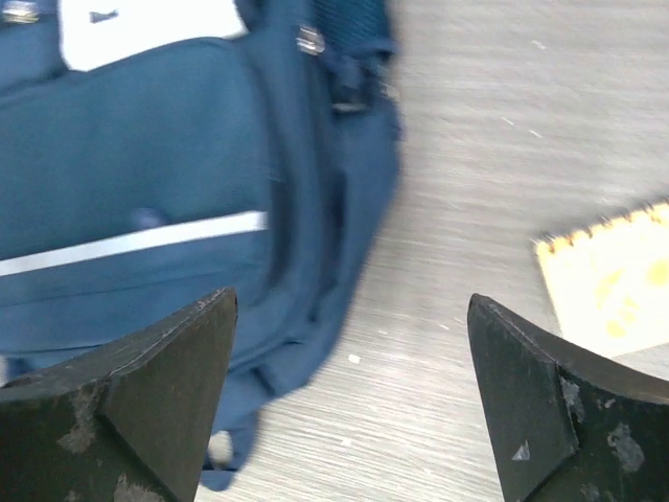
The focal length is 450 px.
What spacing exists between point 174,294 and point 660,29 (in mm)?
350

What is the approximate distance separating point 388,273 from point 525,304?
9.8cm

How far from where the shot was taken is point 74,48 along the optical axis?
27.6 centimetres

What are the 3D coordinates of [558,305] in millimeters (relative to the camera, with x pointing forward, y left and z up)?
(294, -150, -37)

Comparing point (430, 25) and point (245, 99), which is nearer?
point (245, 99)

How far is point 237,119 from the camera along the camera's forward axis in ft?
0.781

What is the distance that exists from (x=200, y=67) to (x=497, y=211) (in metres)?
0.210

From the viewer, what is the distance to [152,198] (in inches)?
9.90

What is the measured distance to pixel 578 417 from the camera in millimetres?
74

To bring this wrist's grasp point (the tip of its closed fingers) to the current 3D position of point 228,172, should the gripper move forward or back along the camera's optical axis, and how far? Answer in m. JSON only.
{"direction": "forward", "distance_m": 0.088}

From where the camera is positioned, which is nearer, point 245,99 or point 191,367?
point 191,367

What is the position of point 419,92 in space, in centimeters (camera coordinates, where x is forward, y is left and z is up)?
(33.3, -6.4, 11.8)

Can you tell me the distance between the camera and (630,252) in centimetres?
27.5

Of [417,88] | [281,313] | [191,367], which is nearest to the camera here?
[191,367]

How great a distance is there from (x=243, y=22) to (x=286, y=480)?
31.5 centimetres

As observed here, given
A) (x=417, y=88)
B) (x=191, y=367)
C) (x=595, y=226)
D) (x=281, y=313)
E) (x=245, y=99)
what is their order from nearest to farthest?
(x=191, y=367) < (x=245, y=99) < (x=281, y=313) < (x=595, y=226) < (x=417, y=88)

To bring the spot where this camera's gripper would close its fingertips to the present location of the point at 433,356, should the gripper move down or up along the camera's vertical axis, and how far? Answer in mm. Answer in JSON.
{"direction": "down", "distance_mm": 58}

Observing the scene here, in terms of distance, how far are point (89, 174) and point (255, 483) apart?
0.254m

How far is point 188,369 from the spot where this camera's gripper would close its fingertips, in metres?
0.056

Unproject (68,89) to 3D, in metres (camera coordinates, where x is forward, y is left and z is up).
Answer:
(0.272, 0.156, 0.095)

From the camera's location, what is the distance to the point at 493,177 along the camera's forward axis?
1.031 feet

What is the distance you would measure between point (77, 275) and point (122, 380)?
0.212 m

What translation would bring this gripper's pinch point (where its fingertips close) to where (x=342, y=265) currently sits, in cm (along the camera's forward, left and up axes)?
(13.9, 0.0, 0.8)

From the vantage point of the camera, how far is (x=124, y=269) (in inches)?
9.81

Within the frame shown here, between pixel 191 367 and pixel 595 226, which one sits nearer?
pixel 191 367

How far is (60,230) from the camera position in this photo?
0.272 meters

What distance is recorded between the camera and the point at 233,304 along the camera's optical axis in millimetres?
154
